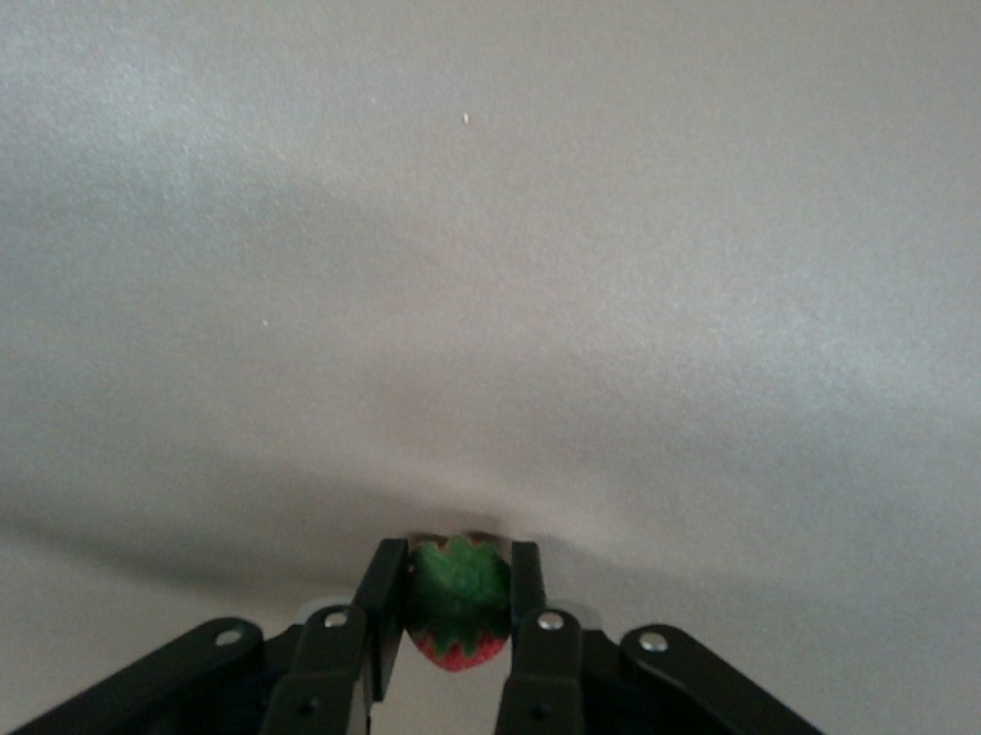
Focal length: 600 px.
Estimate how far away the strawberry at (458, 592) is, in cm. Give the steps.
True size ≈ 3.2 cm
Endpoints: (458, 535), (458, 671)
Size in pixels = 671 - 535 = 136 px
Depth = focal length · true size / size in pixels = 600 · 3.2 / 136 = 14.1 cm
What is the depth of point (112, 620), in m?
0.163
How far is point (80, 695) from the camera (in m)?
0.094
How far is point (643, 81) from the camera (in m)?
0.150
